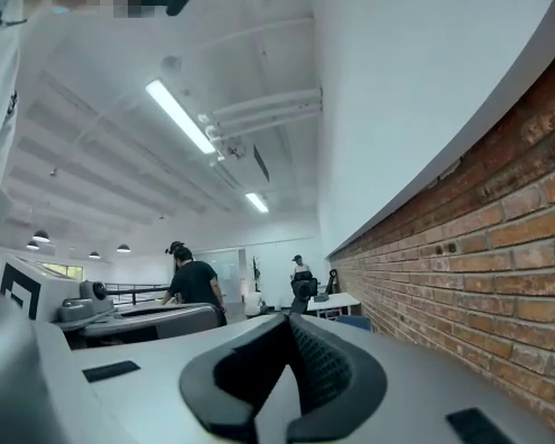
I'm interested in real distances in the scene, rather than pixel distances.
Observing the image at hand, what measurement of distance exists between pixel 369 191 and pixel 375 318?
115.3 cm

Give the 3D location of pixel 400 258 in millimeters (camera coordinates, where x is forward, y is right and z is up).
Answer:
(790, 677, -196)

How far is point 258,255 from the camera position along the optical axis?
5.21 m

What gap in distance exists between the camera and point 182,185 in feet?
13.97

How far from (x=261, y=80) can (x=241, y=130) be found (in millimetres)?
680

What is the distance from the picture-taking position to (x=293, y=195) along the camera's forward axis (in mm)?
4716

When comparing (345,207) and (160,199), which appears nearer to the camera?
(345,207)

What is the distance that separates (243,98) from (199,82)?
594mm

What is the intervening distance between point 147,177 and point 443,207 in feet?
17.04

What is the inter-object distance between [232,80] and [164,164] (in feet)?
7.88

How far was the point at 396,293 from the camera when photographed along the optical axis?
33.37 inches

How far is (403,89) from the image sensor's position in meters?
0.37

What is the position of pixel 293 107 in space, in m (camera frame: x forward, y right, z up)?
(1.665, 0.156, 1.255)

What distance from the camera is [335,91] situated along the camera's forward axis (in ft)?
3.49

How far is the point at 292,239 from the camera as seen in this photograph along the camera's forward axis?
512.8cm

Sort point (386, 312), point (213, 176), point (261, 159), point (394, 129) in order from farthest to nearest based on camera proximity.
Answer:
point (213, 176), point (261, 159), point (386, 312), point (394, 129)

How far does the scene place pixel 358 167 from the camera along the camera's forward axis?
963 millimetres

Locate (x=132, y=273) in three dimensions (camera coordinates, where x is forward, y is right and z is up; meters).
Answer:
(5.057, -5.304, -1.780)

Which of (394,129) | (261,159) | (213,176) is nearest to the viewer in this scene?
(394,129)

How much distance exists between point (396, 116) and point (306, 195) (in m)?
4.27

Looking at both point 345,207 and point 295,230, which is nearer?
point 345,207

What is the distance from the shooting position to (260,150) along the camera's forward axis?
2936 mm

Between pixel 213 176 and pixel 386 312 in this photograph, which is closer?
pixel 386 312
